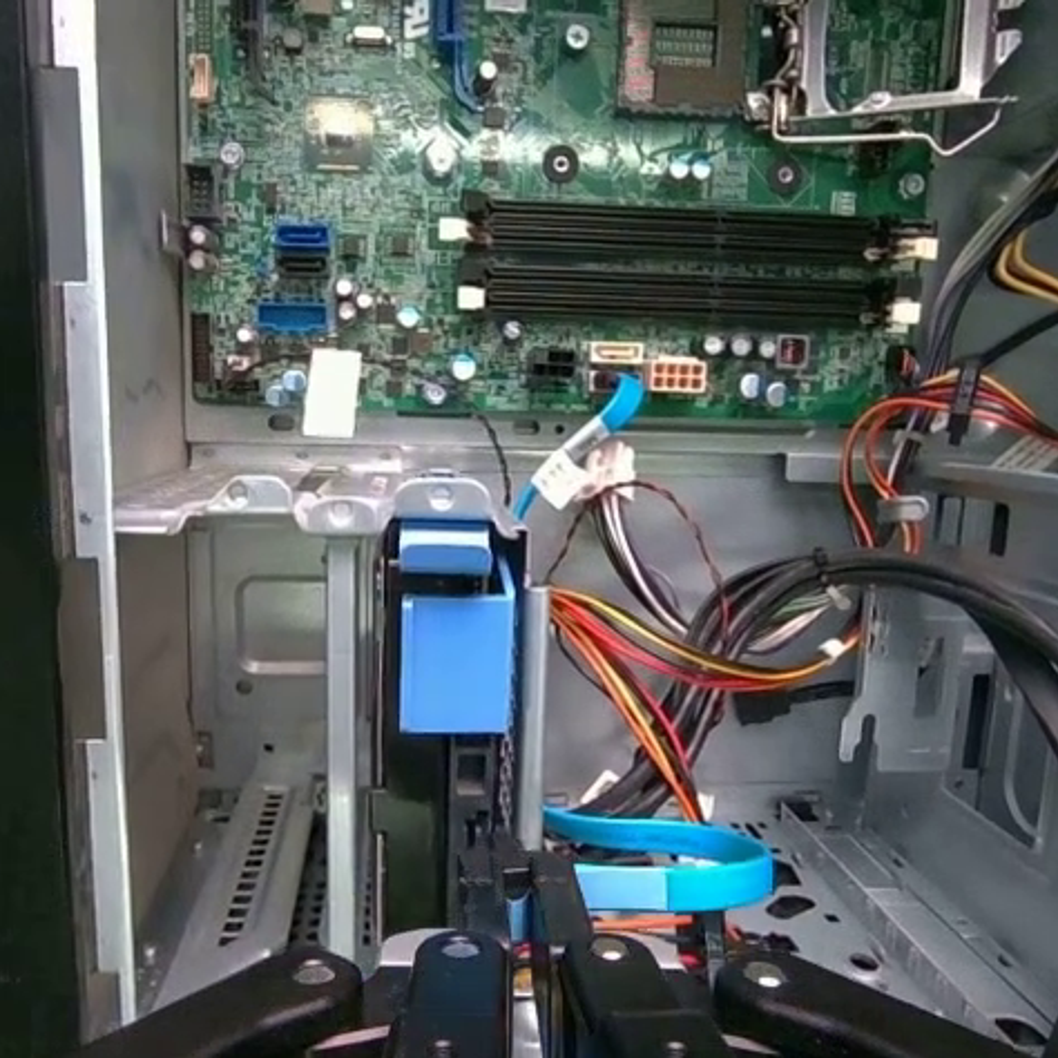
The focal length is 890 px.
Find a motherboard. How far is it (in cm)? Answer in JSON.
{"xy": [501, 202], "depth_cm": 28.0}
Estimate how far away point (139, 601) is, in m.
0.251
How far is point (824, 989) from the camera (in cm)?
10.2
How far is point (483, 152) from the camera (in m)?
0.284
